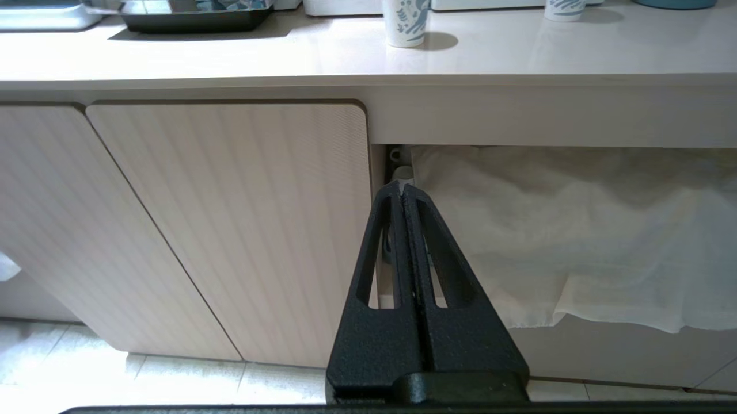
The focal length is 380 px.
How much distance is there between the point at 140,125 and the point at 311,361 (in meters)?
0.761

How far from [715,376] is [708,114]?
32.67 inches

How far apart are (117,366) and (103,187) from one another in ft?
2.630

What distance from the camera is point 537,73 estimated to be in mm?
445

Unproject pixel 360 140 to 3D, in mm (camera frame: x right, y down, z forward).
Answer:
(-14, -96, 523)

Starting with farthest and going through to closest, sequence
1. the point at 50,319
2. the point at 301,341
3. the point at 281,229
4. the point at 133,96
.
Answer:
the point at 50,319 → the point at 301,341 → the point at 281,229 → the point at 133,96

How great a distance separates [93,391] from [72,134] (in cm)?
93.0

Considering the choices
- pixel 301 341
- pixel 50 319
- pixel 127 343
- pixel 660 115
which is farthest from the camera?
pixel 50 319

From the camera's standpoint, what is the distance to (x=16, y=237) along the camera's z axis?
2.556 feet

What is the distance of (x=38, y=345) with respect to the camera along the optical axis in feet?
3.990

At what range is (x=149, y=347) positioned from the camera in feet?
3.588

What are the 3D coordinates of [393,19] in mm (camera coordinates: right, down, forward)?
(31, -252, 498)

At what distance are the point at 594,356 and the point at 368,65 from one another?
89.3 cm

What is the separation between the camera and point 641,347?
86.4cm

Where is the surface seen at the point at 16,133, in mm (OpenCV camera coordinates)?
(-551, -117, 578)

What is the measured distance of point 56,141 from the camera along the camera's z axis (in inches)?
22.77

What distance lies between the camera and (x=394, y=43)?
0.524 metres

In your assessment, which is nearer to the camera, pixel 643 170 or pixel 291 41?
pixel 291 41

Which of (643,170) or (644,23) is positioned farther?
(643,170)

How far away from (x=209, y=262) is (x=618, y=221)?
0.813m

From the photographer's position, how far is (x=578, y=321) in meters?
0.812

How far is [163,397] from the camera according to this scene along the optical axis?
1064mm
